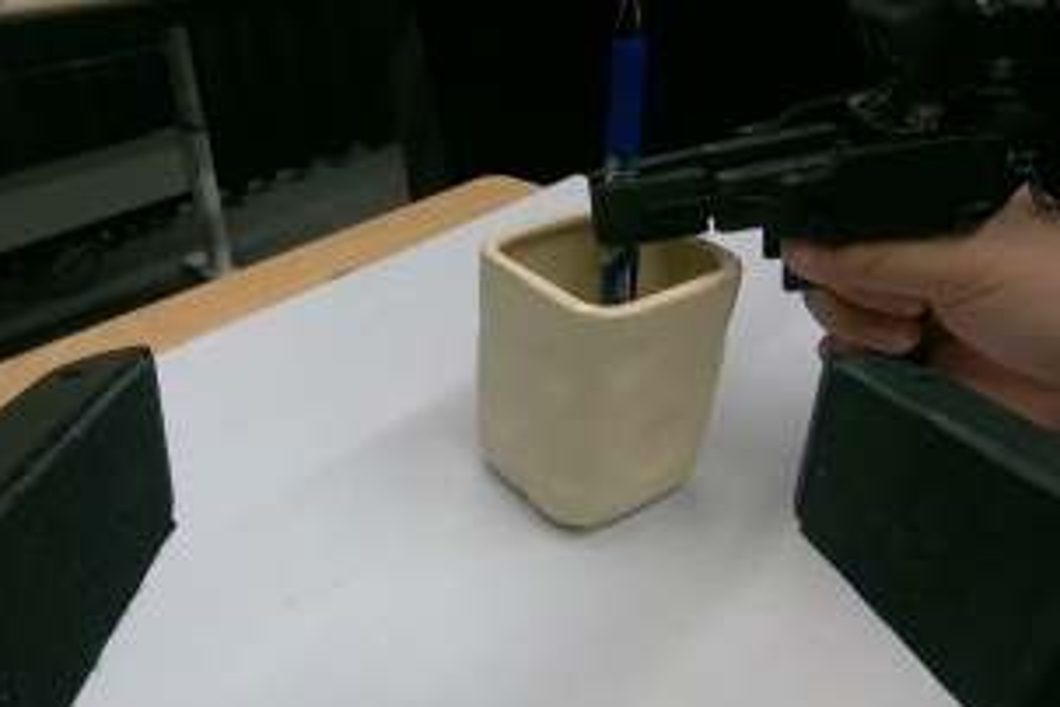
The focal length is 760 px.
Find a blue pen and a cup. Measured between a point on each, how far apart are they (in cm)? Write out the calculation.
Blue pen: pixel (627, 43), depth: about 26.4 cm
Cup: pixel (596, 376), depth: about 27.1 cm
Difference across the image: about 11.6 cm
Depth difference = 27.1 - 26.4 = 0.7 cm
Total distance = sqrt(difference across the image^2 + depth difference^2) = sqrt(11.6^2 + 0.7^2) = 11.6 cm
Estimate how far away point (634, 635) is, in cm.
28.1
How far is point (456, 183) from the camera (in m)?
1.562
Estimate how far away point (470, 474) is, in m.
0.356
